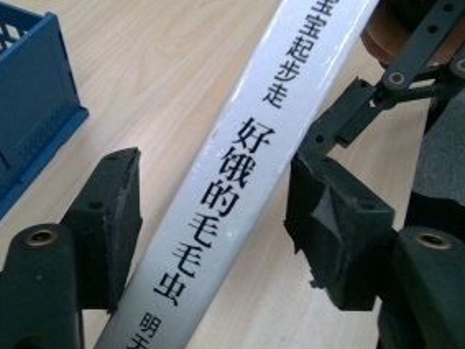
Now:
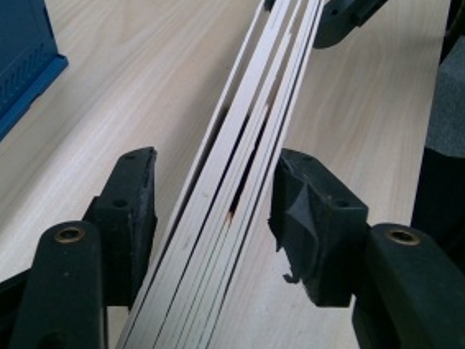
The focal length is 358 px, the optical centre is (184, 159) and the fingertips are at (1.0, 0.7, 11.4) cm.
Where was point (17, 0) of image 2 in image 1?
[48, 68]
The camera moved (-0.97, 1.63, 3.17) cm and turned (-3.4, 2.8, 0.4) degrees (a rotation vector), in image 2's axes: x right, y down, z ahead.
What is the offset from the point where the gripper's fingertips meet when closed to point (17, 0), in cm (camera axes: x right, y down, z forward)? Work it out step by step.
Same point in image 1: (48, 68)
Lens distortion: small
Without the rotation = (48, 68) rotated by (3.4, -2.8, -0.4) degrees = (24, 44)
Parallax in y = 44 - 0 = 44 px
Pixels from centre = 44 - 159 = -115 px
Depth = (focal length * move down - pixels from centre * move ahead) / parallax = (358 * 1.63 - (-115) * 3.17) / 44 = (583.54 - (-364.55)) / 44 = 948.09 / 44 = 21.5 cm
Right of the camera ~ -10.2 cm
Down from the camera ~ -9.7 cm
From the fingertips = (right, down, depth) - fingertips = (-10.2, -9.7, 21.5) - (1.0, 0.7, 11.4) = (-11.2, -10.4, 10.1) cm
Would the fingertips close on that exact spot? no
